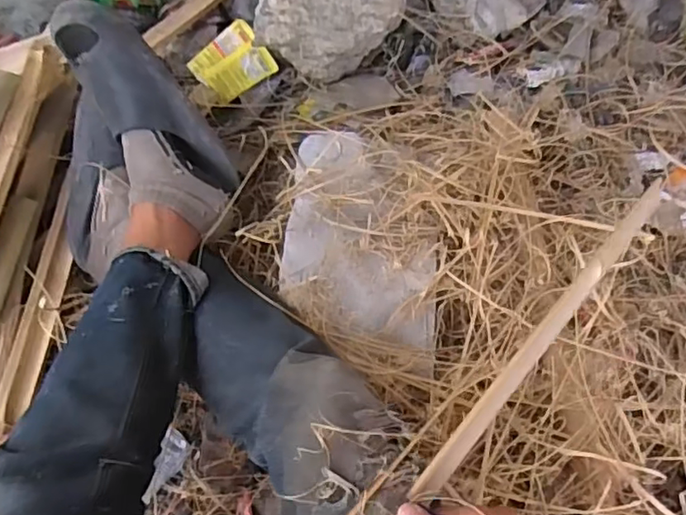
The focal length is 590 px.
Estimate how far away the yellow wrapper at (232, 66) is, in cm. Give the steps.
Edges: (195, 78), (254, 33)
Actual span ≈ 12.5 cm
Apparent span = sqrt((254 - 195)^2 + (78 - 33)^2) = 74 px
Depth = focal length * actual span / apparent span = 590 * 12.5 / 74 = 99.7 cm
